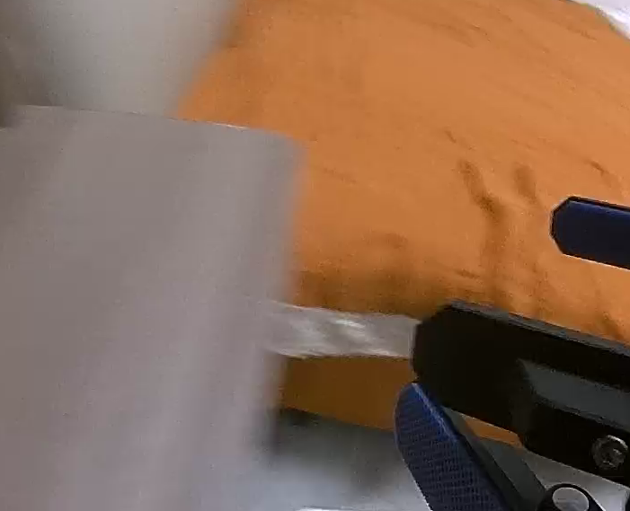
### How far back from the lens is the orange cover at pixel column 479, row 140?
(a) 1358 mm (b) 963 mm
(b)

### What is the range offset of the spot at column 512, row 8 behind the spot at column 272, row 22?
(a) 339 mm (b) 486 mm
(b)

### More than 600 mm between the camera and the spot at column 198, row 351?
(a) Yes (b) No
(b)

